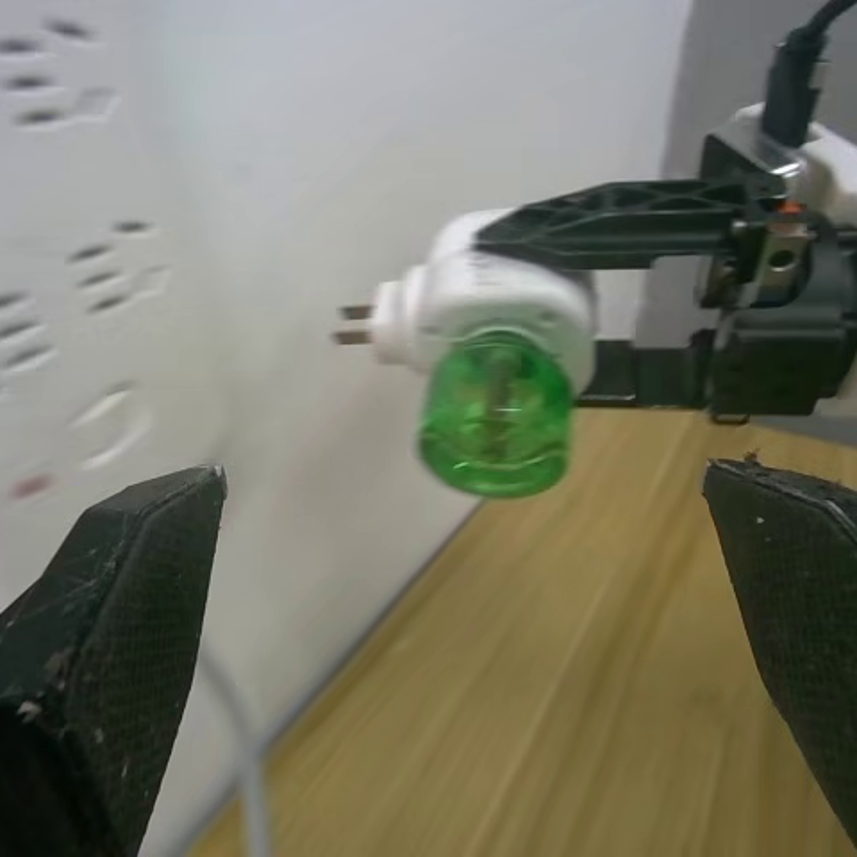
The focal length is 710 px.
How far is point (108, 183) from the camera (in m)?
0.15
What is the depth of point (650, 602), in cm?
42.0
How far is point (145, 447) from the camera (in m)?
0.17
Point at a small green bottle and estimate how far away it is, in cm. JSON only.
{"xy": [500, 400], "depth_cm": 17.9}
